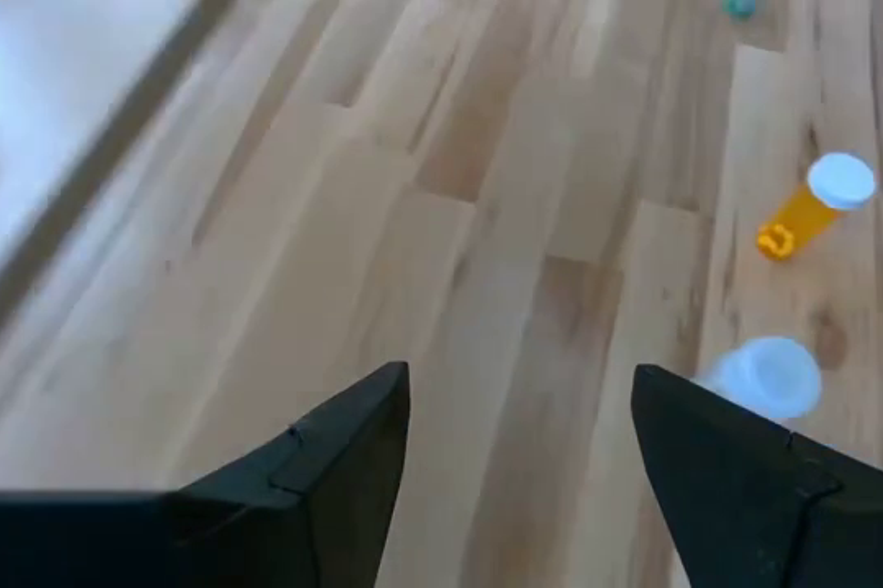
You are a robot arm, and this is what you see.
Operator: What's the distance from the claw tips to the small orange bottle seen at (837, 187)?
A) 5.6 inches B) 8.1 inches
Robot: B
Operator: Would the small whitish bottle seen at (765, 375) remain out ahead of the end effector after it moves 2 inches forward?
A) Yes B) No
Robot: A
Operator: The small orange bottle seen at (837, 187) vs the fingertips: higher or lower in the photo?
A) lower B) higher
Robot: B
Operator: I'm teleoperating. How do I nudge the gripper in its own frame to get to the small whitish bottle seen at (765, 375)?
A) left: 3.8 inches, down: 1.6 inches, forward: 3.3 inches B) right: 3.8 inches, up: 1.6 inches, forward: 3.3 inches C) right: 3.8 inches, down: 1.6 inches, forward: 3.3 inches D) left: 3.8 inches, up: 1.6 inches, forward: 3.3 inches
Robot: C
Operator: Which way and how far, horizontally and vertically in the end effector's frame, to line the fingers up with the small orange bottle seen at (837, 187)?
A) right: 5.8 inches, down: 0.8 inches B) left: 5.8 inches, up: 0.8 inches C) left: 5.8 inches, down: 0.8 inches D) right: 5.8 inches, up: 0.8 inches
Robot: D
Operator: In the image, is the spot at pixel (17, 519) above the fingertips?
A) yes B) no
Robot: B
